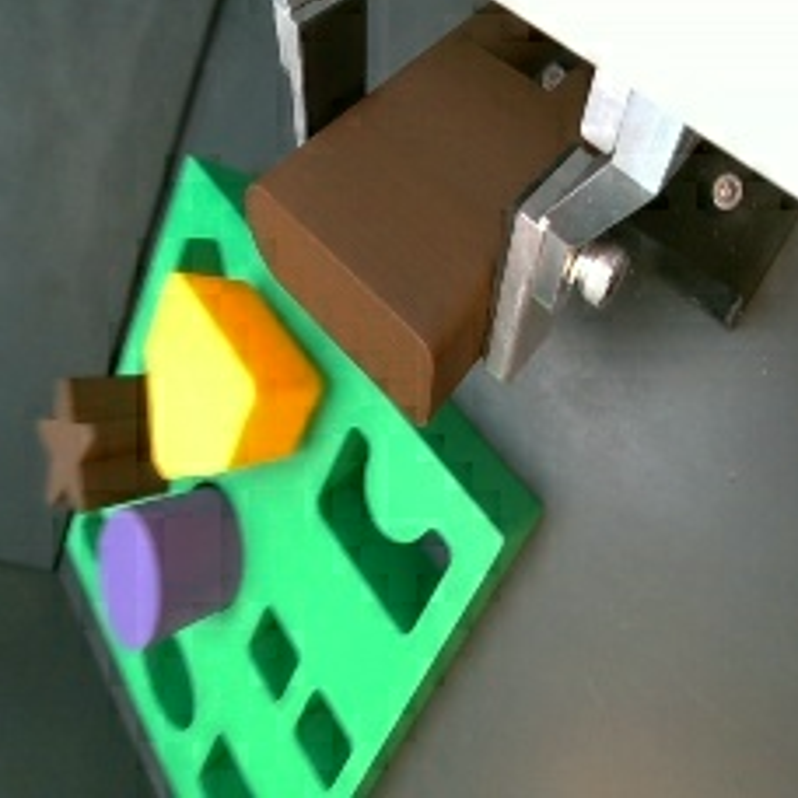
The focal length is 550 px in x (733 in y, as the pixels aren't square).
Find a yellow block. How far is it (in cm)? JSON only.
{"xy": [229, 386], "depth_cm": 21.2}
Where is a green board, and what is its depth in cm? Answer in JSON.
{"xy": [376, 551], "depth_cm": 25.6}
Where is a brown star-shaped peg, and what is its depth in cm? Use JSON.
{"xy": [96, 439], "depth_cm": 27.3}
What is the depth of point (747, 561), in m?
0.203
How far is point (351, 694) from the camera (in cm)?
24.4
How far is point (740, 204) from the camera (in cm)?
19.7
